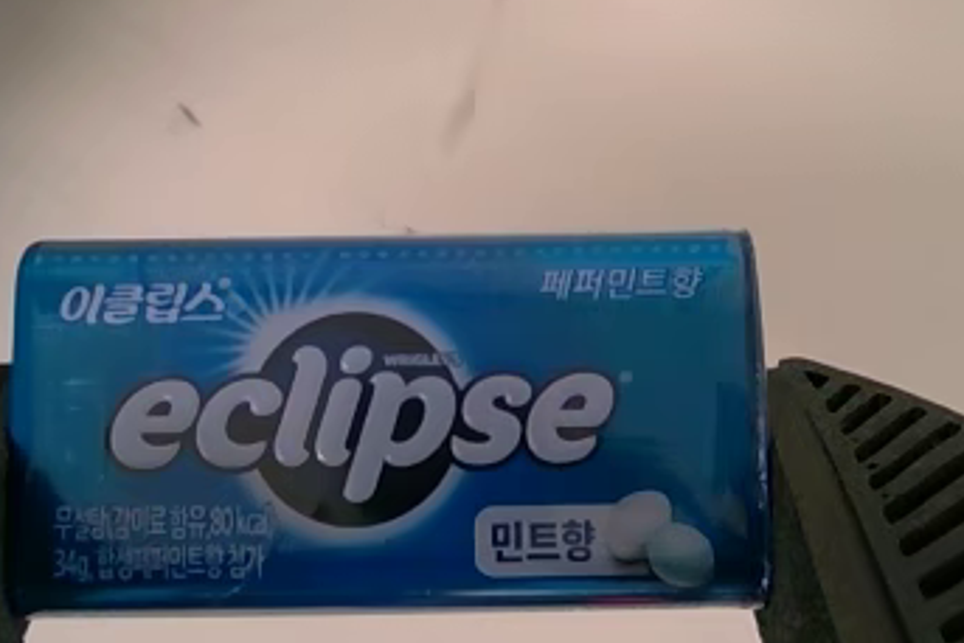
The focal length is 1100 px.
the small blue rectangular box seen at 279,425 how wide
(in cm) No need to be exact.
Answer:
My estimate is 4 cm.
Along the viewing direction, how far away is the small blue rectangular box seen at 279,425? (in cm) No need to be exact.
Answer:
Looks like 10 cm.
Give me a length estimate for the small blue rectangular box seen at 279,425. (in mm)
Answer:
73 mm or so.
